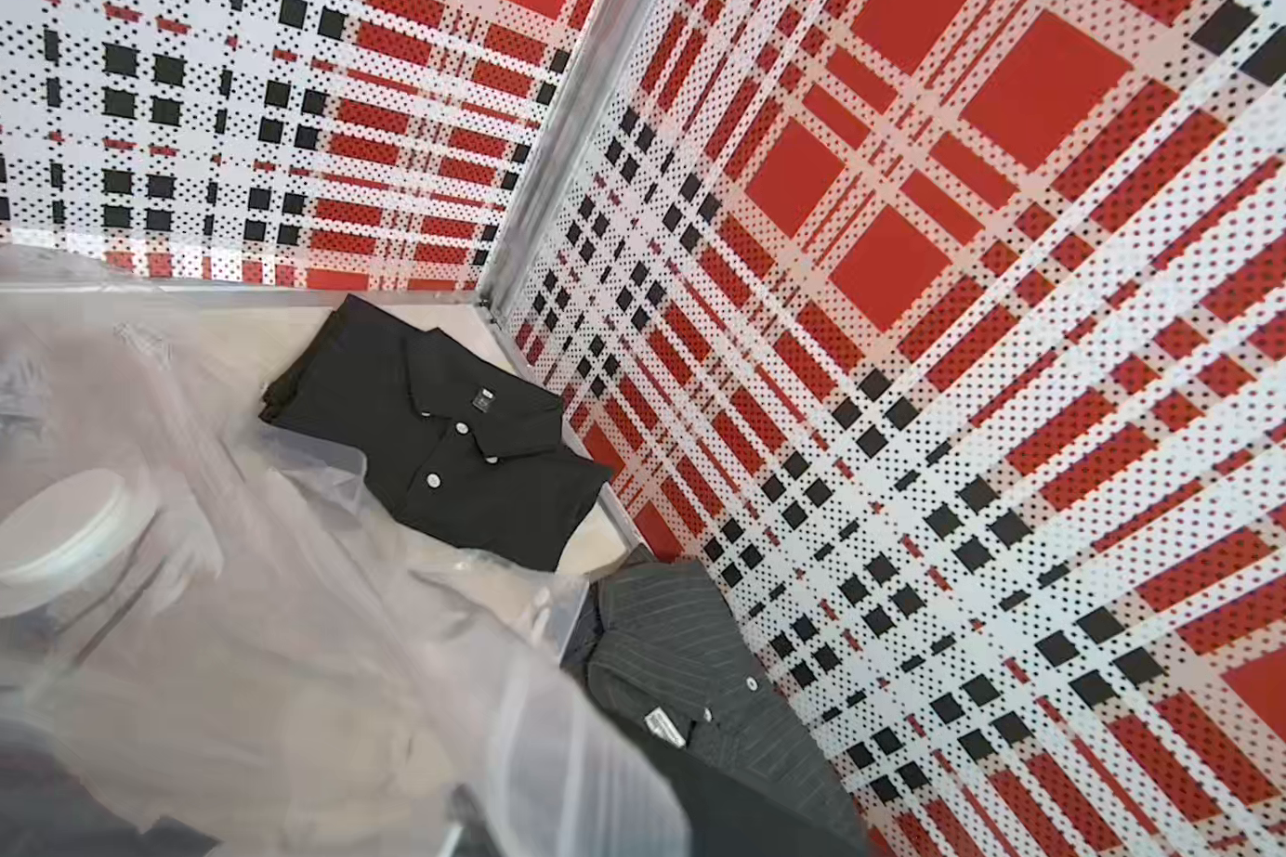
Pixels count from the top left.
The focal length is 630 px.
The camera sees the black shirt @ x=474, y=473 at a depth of 57.2 cm.
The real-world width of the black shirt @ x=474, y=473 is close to 29.0 cm.
